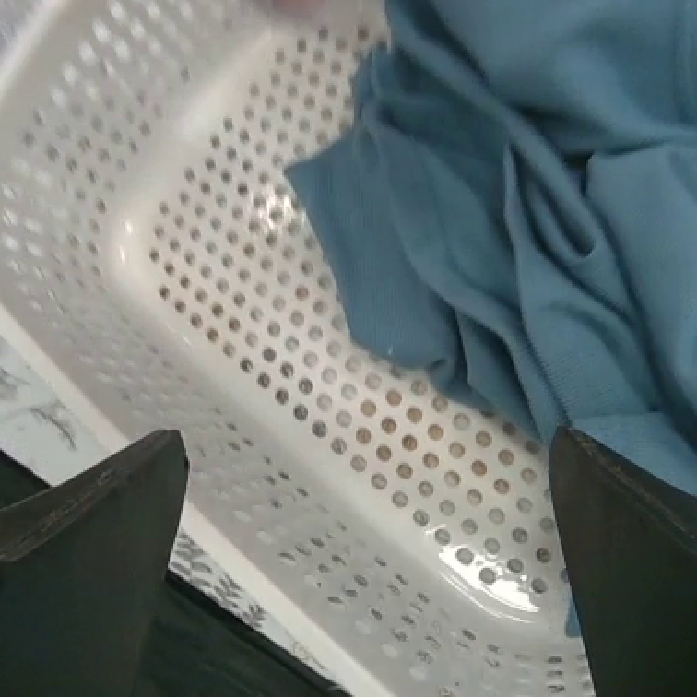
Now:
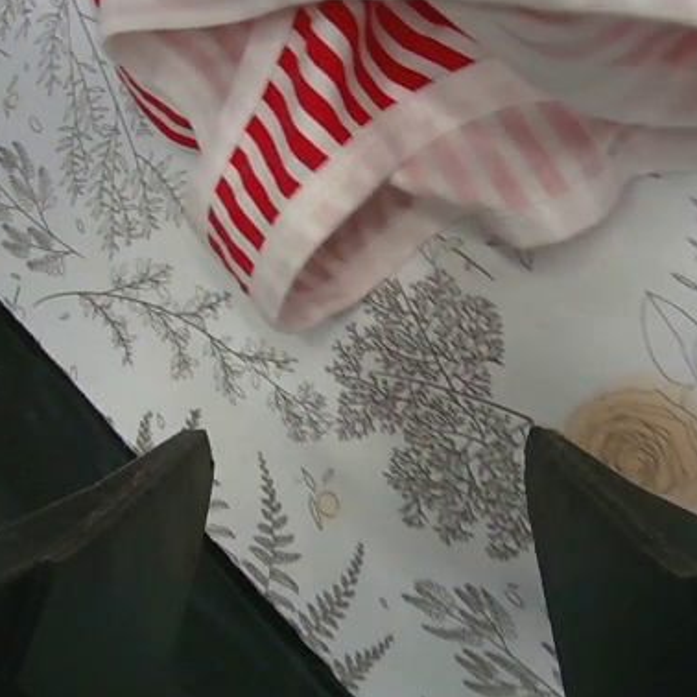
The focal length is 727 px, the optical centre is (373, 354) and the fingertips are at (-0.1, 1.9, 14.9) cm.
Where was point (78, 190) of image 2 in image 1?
[23, 340]
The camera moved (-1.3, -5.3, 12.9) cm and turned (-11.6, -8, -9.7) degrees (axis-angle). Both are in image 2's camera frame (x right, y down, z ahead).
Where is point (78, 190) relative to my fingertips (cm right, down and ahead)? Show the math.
Same point in image 1: (23, 340)
Lens distortion: small
Corrected for the turn = (23, 340) rotated by (11.6, 8, 9.7) degrees = (151, 146)
Parallax in x = 151 - 78 = 73 px
Pixels from centre = 151 - 373 = -222 px
Depth = (focal length * move right - pixels from centre * move ahead) / parallax = (727 * (-1.3) - (-222) * 12.9) / 73 = (-945.1 - (-2863.8)) / 73 = 1918.7 / 73 = 26.3 cm
Right of the camera = (x - centre x) * depth / focal length = (78 - 373) * 26.3 / 727 = -10.7 cm
Down from the camera = (y - centre y) * depth / focal length = (190 - 354) * 26.3 / 727 = -5.9 cm
From the fingertips = (right, down, depth) - fingertips = (-10.7, -5.9, 26.3) - (-0.1, 1.9, 14.9) = (-10.6, -7.8, 11.4) cm
Is that point where the fingertips would close? no
